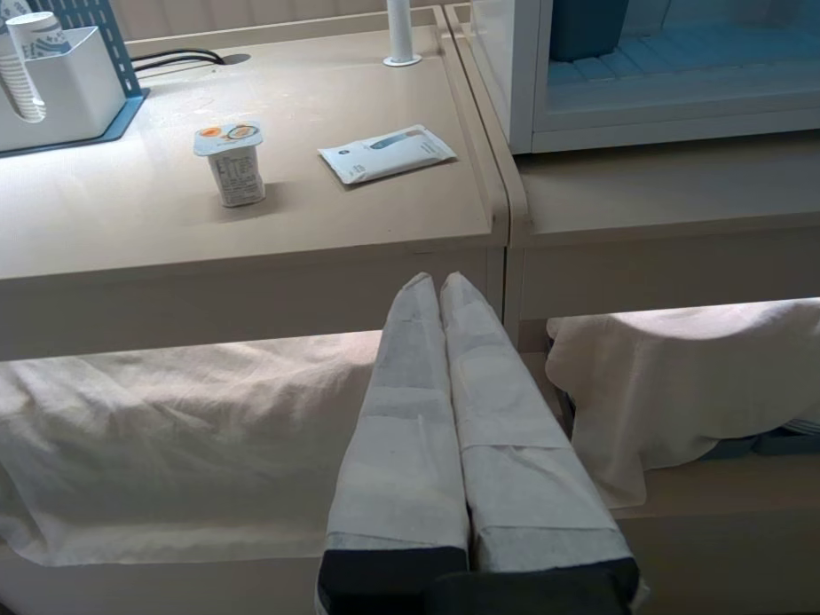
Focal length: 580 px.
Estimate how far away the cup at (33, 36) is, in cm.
63.8
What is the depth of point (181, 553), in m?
0.851
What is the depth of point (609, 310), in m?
0.555
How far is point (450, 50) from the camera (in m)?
0.816
